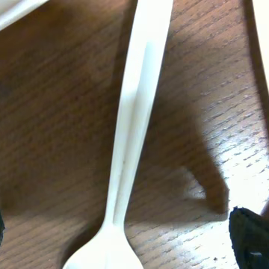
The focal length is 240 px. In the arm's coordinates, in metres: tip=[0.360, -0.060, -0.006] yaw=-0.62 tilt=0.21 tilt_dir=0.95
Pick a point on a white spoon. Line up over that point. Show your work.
White spoon: at (130, 143)
Spot straight below the gripper: (110, 216)
Error right in the image ≈ 0.007 m
Error up in the image ≈ 0.031 m
Image right, in the arm's axes = (cos(yaw), sin(yaw)) = (cos(-0.62), sin(-0.62)) = (0.814, -0.581)
Image up, in the arm's axes = (-sin(yaw), cos(yaw)) = (0.581, 0.814)
Move = error right × image right + error up × image up = 0.007 × (0.814, -0.581) + 0.031 × (0.581, 0.814) = (0.024, 0.021) m
Target = tip + move = (0.360, -0.060) + (0.024, 0.021) = (0.384, -0.039) m
Distance to move = √(0.024² + 0.021²) = 0.032 m
Lined up before moving (within 0.02 m)? 0.032 ≥ 0.02, so no
